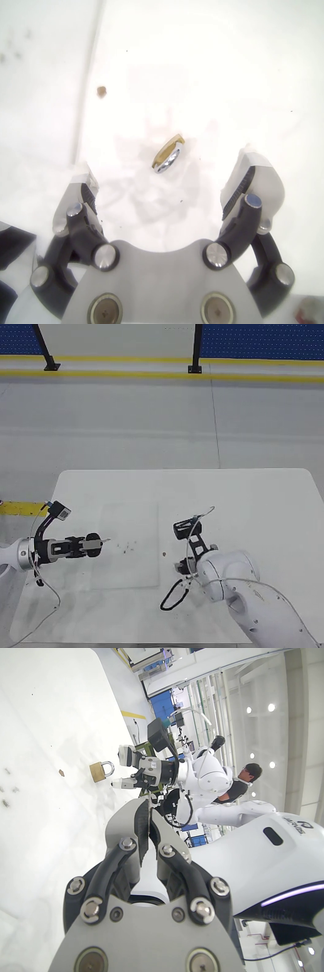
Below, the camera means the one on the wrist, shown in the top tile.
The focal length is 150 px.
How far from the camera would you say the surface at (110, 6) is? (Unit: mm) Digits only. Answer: 142
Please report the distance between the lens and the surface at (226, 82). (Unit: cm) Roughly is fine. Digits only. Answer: 16
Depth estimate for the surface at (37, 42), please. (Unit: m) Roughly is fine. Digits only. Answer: 0.15
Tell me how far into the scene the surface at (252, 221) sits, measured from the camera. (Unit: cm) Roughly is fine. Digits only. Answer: 7
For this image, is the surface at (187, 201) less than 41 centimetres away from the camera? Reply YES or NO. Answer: YES
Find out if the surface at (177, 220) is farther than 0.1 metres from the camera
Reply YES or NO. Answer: YES
